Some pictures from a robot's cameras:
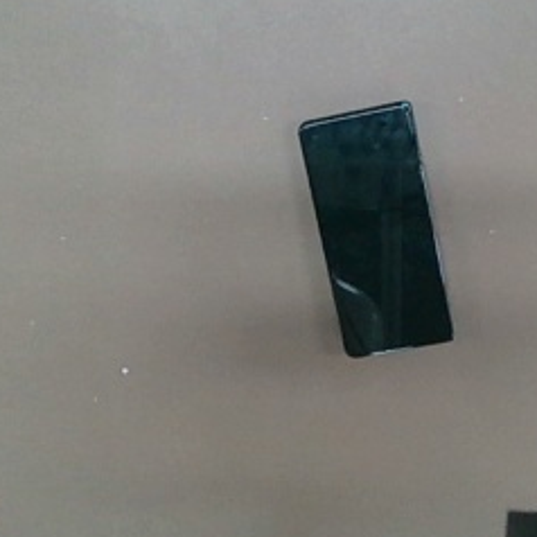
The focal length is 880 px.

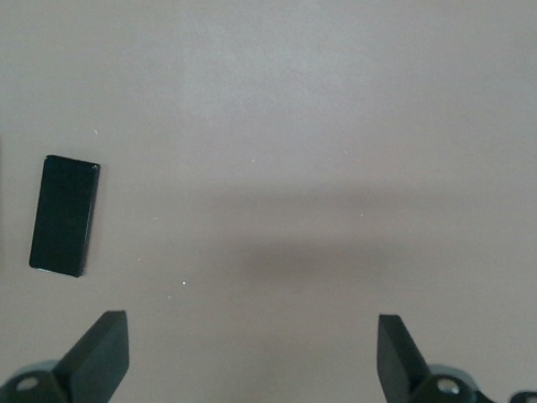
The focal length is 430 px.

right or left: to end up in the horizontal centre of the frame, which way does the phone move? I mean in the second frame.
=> right
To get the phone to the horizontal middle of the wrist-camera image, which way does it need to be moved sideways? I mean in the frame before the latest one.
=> left
